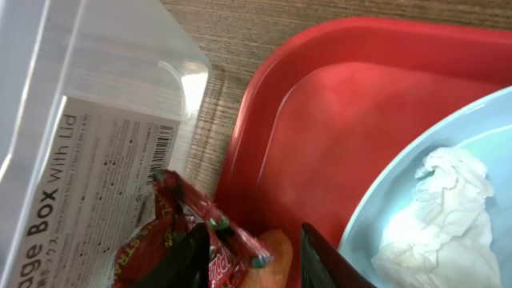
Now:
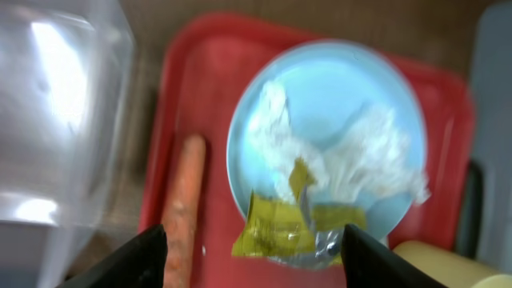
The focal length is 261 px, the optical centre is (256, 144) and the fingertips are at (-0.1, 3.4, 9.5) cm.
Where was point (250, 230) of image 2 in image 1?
out of view
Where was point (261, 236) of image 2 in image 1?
out of view
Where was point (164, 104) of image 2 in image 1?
[230, 170]
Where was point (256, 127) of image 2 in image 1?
[400, 244]
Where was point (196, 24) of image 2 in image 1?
[303, 38]
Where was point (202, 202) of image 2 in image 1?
out of view
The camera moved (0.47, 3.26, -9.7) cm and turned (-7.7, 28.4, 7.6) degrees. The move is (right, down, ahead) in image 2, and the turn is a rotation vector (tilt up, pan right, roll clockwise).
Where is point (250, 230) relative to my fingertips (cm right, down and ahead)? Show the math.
Match in image 1: out of view, so can't triangulate
Estimated depth: about 19.5 cm
Right of the camera = (x - centre x) * depth / focal length = (250 - 256) * 19.5 / 261 = -0.4 cm
Down from the camera = (y - centre y) * depth / focal length = (230 - 144) * 19.5 / 261 = 6.4 cm
From the fingertips = (right, down, depth) - fingertips = (-0.4, 6.4, 19.5) - (-0.1, 3.4, 9.5) = (-0.3, 3.0, 10.0) cm
Between the fingers? no
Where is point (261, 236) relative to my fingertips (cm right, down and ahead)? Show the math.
Match in image 1: out of view, so can't triangulate
Estimated depth: about 19.5 cm
Right of the camera = (x - centre x) * depth / focal length = (261 - 256) * 19.5 / 261 = 0.4 cm
Down from the camera = (y - centre y) * depth / focal length = (236 - 144) * 19.5 / 261 = 6.9 cm
From the fingertips = (right, down, depth) - fingertips = (0.4, 6.9, 19.5) - (-0.1, 3.4, 9.5) = (0.5, 3.5, 10.0) cm
Between the fingers? no
